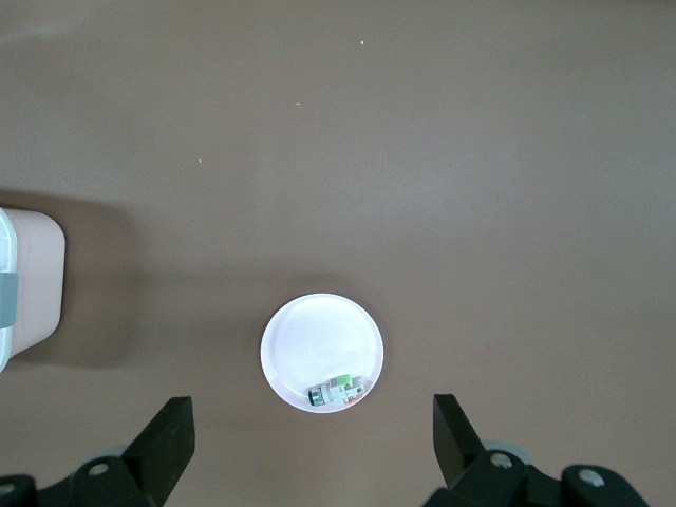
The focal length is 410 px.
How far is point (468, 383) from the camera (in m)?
0.634
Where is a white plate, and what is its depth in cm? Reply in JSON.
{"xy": [322, 337], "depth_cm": 62.4}
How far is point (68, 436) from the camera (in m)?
0.637
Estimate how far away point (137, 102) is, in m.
0.599
